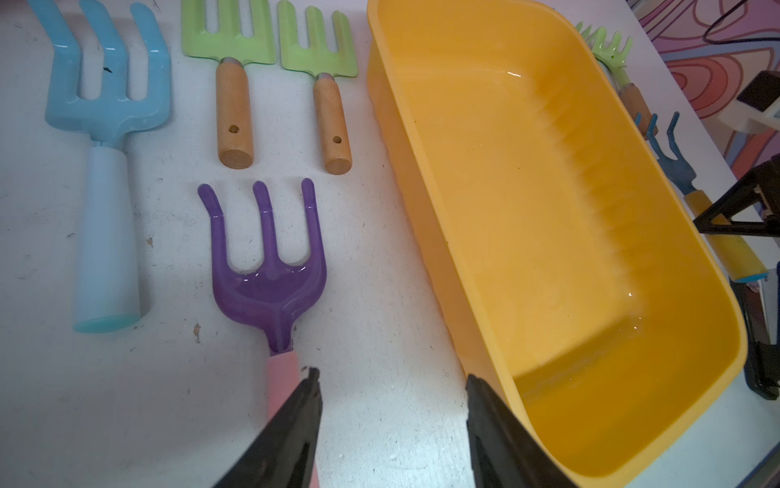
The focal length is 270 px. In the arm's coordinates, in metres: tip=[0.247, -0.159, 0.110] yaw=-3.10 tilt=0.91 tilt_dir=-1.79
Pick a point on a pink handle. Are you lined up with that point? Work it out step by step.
Pink handle: at (282, 371)
Spot straight below the gripper: (344, 380)
Offset right in the image ≈ -0.039 m
Offset up in the image ≈ 0.006 m
Image right, in the arm's axes = (cos(yaw), sin(yaw)) = (cos(-3.10), sin(-3.10)) = (-0.999, -0.042)
Image up, in the arm's axes = (-sin(yaw), cos(yaw)) = (0.042, -0.999)
Move = offset right · image right + offset up · image up = -0.039 · (-0.999, -0.042) + 0.006 · (0.042, -0.999) = (0.039, -0.004) m
Goal = tip + move = (0.247, -0.159) + (0.039, -0.004) = (0.286, -0.163) m
Distance to move = √(0.039² + (-0.004)²) = 0.039 m
Lined up (within 0.02 m)? 0.039 ≥ 0.02, so no
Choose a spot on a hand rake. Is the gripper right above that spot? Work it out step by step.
Hand rake: at (109, 116)
Spot straight below the gripper: (344, 380)
Offset right in the image ≈ -0.168 m
Offset up in the image ≈ 0.153 m
Image right, in the arm's axes = (cos(yaw), sin(yaw)) = (cos(-3.10), sin(-3.10)) = (-0.999, -0.042)
Image up, in the arm's axes = (-sin(yaw), cos(yaw)) = (0.042, -0.999)
Move = offset right · image right + offset up · image up = -0.168 · (-0.999, -0.042) + 0.153 · (0.042, -0.999) = (0.174, -0.146) m
Goal = tip + move = (0.247, -0.159) + (0.174, -0.146) = (0.421, -0.305) m
Distance to move = √(0.174² + (-0.146)²) = 0.227 m
Lined up (within 0.02 m)? 0.227 ≥ 0.02, so no
